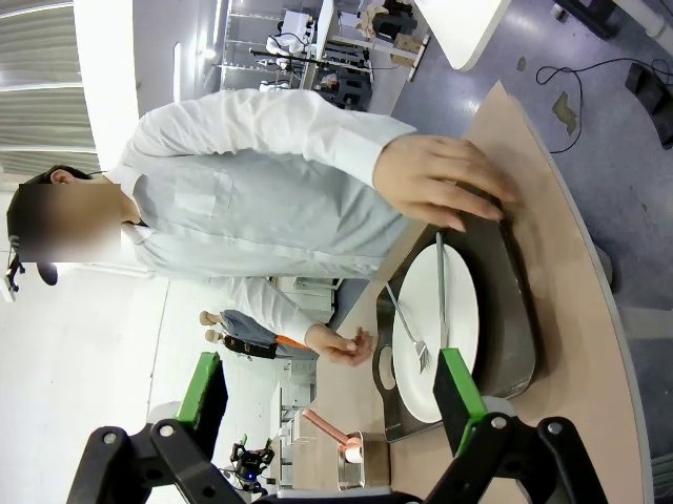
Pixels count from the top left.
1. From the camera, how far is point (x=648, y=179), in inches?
35.1 inches.
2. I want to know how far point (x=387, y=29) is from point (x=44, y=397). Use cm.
581.8 centimetres.
